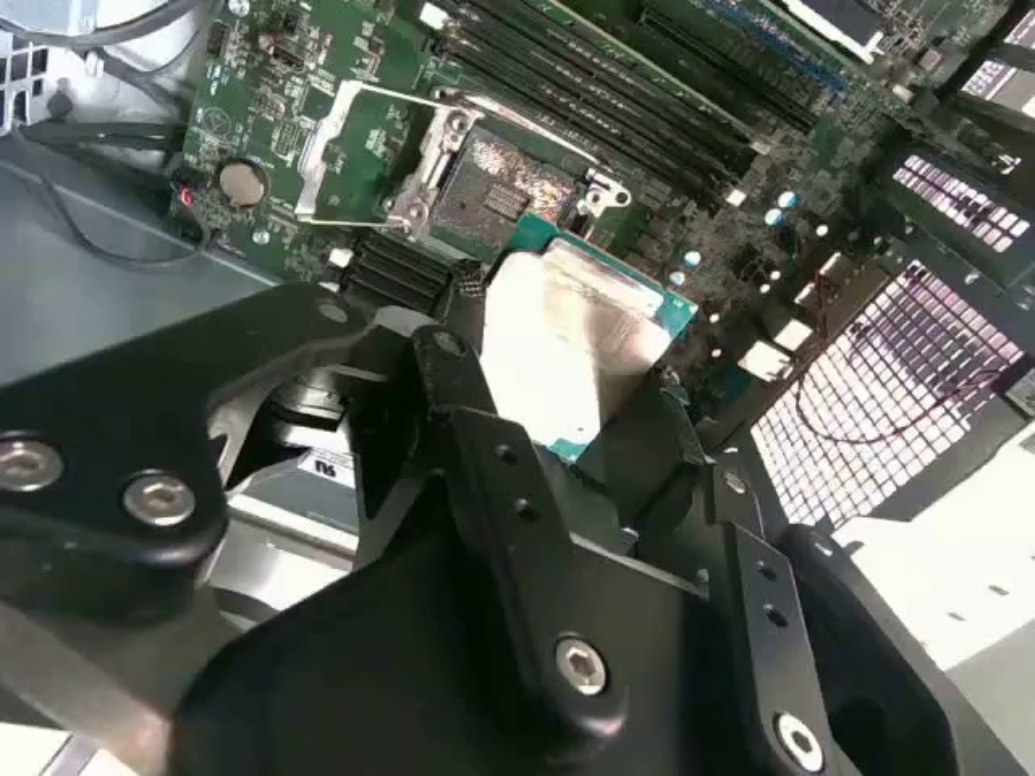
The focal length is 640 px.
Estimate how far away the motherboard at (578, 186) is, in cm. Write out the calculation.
Real span ≈ 31.5 cm
Opposite edges: (180, 186), (864, 186)
Apparent span = 864 - 180 = 684 px
Depth = focal length × real span / apparent span = 640 × 31.5 / 684 = 29.5 cm
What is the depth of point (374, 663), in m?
0.060
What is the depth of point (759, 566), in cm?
9.3
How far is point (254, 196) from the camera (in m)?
0.302
